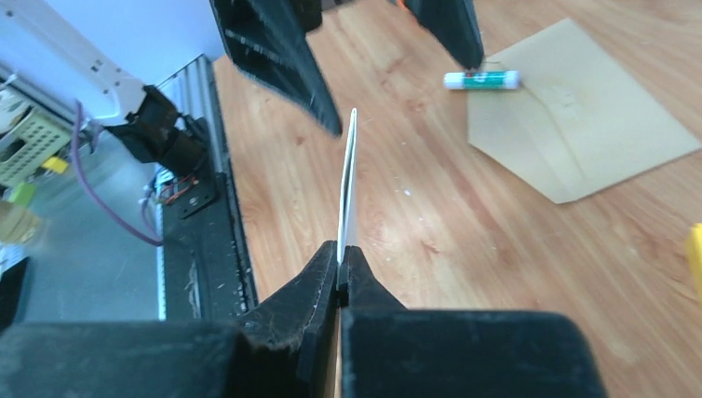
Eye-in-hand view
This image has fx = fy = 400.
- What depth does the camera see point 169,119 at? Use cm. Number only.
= 57.0
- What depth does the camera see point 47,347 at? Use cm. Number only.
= 3.2
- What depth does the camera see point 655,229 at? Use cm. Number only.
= 32.1
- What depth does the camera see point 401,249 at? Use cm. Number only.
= 41.7
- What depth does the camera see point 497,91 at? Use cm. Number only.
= 45.6
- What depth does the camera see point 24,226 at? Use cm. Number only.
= 79.0
